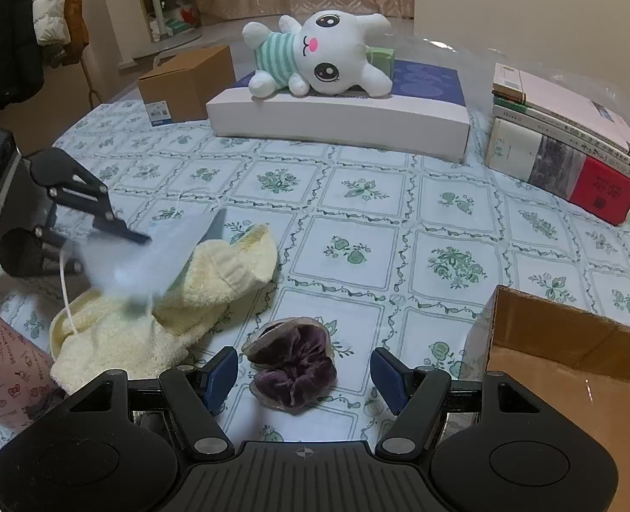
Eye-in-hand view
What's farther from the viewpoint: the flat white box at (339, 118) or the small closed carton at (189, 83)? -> I'd go with the small closed carton.
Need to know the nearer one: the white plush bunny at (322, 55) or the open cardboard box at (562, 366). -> That's the open cardboard box.
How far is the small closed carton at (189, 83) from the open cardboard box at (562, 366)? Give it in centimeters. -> Best guess: 61 cm.
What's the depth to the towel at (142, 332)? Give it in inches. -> 7 in or so.
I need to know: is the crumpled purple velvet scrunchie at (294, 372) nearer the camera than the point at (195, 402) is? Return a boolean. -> False
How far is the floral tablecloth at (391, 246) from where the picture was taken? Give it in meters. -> Roughly 0.28 m.
